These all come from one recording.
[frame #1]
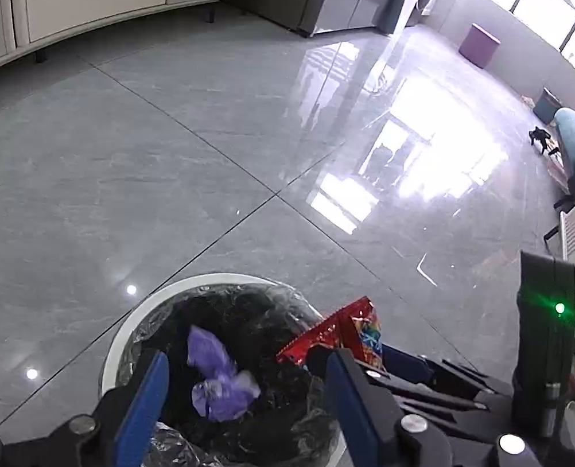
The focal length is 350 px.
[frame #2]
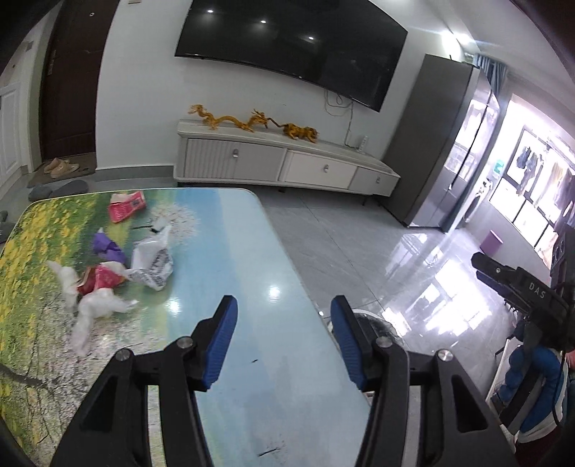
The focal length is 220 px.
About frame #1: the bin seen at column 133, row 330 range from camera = 30 centimetres.
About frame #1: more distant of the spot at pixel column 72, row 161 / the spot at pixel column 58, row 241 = The spot at pixel column 72, row 161.
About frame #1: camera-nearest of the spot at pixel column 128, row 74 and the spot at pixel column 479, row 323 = The spot at pixel column 479, row 323.
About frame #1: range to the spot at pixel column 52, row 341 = 48 centimetres.
